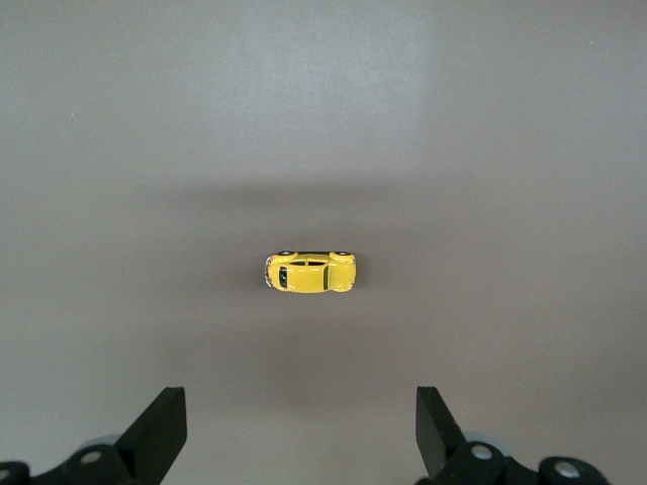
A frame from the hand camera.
Question: I'm aiming for the yellow beetle car seen at (x=293, y=272): left or right from here?
Answer: left

